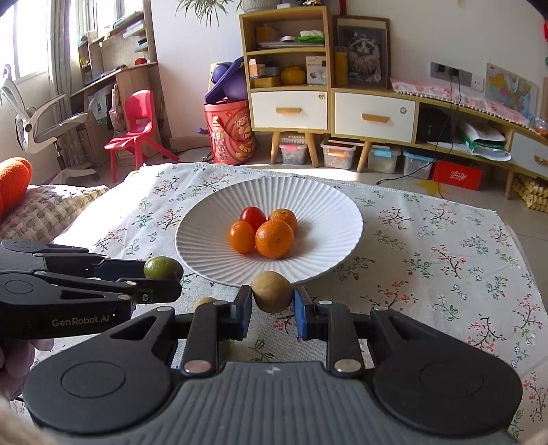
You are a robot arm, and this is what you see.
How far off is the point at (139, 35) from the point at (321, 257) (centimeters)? about 204.7 centimeters
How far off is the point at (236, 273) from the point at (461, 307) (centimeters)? about 23.9 centimeters
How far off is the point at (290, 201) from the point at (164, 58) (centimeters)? about 164.8 centimeters
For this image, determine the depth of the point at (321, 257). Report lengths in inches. about 9.5 inches
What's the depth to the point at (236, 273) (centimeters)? about 23.6 centimeters
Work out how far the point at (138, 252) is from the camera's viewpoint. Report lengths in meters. about 0.310 meters
